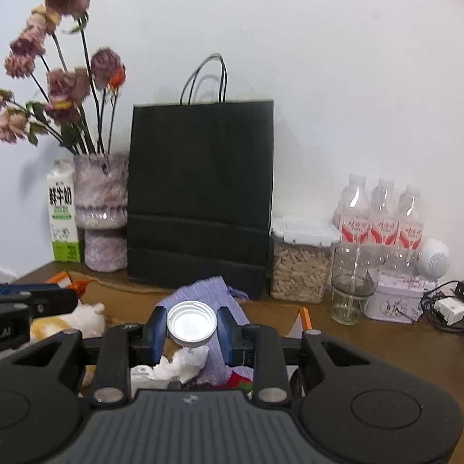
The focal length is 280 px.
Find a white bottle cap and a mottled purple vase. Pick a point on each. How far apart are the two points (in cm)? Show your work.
White bottle cap: at (190, 320), depth ≈ 13.3 cm
Mottled purple vase: at (100, 176), depth ≈ 49.2 cm
Difference in the image plane ≈ 23.8 cm
Depth difference = 49.2 − 13.3 = 35.9 cm
Straight-line distance = √(difference in the image plane² + depth difference²) = √(23.8² + 35.9²) = 43.1 cm
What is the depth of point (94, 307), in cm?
34.1
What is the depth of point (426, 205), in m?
0.414
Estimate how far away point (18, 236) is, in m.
0.796
